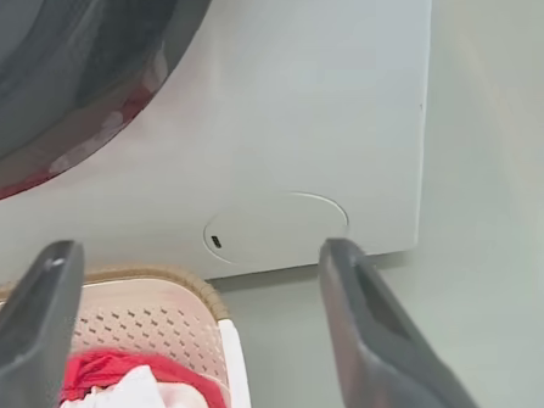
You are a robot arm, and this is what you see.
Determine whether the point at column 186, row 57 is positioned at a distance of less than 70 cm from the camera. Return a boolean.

true

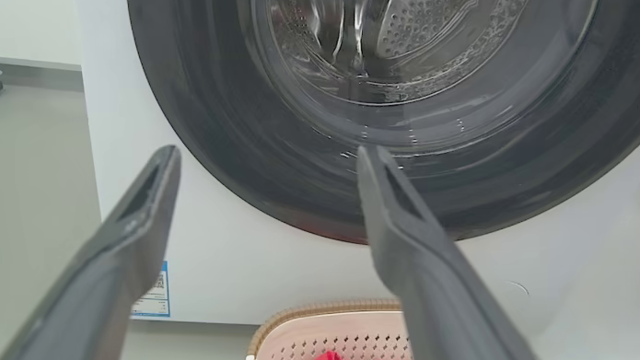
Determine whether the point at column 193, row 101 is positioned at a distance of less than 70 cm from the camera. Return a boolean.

true

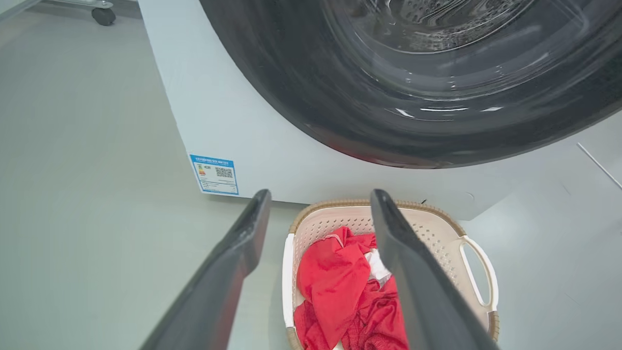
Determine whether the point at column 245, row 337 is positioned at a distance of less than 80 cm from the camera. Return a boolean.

true

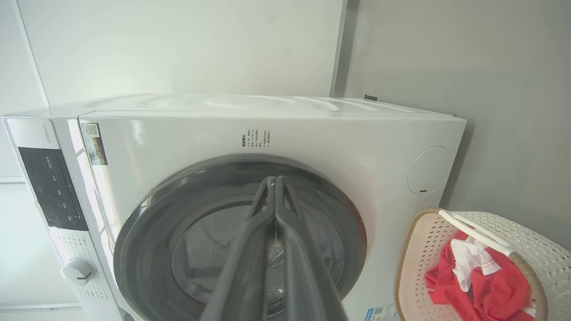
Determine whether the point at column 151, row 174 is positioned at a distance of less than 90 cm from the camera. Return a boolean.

true

